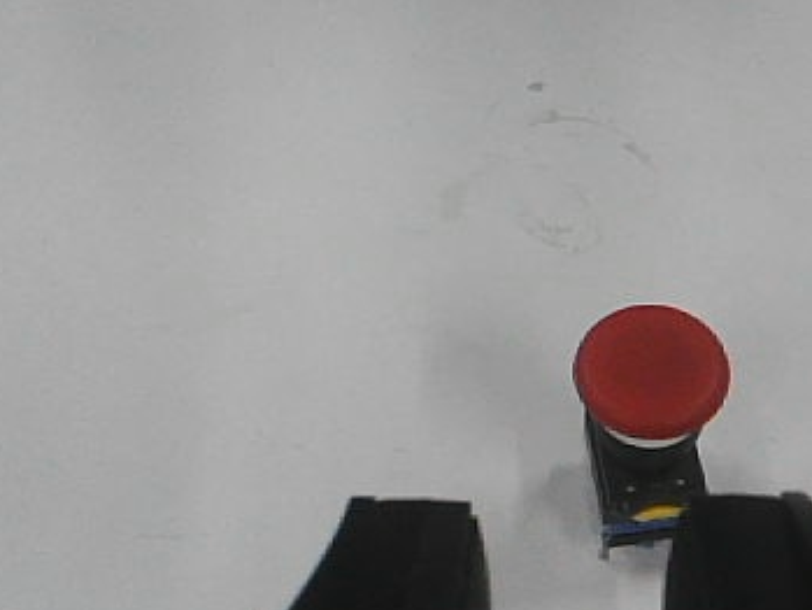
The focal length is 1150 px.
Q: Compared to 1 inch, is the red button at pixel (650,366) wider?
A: yes
